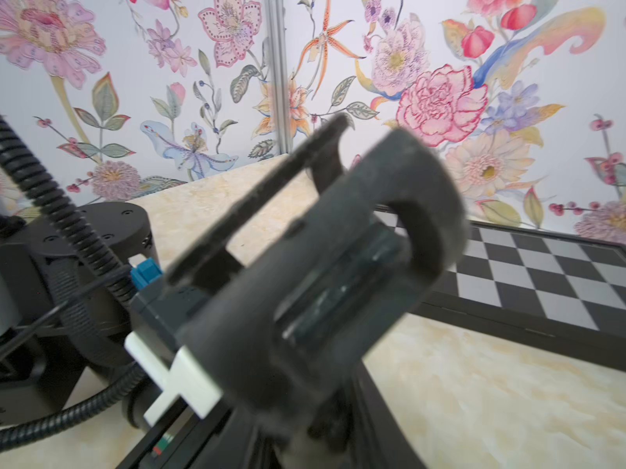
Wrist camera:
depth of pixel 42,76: 17.1 in.
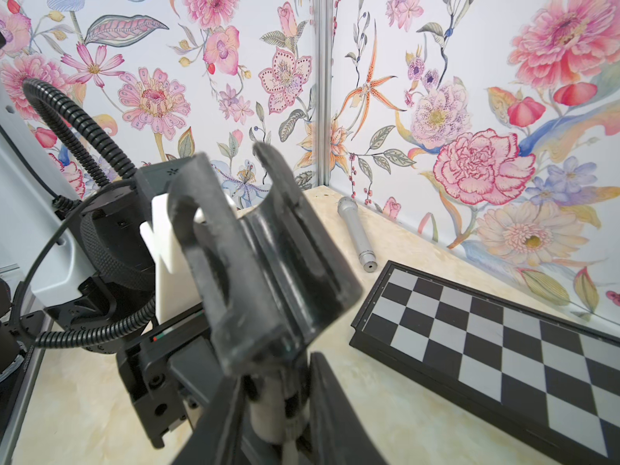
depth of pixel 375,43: 23.1 in.
